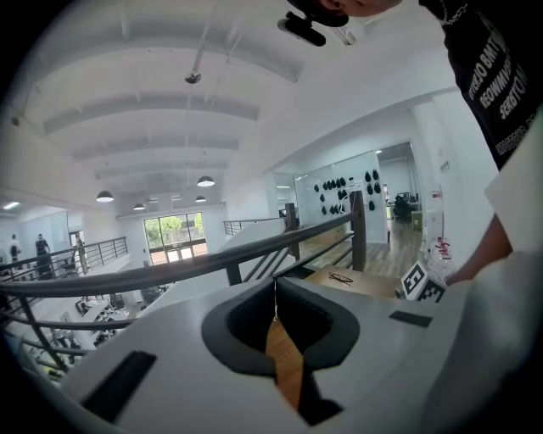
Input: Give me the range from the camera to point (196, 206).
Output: 17.4 ft or so.
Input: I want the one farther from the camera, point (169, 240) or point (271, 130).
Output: Point (169, 240), I'd say.
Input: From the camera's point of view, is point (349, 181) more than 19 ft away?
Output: no
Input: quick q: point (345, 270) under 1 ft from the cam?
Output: no
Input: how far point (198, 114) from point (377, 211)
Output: roughly 16.2 ft
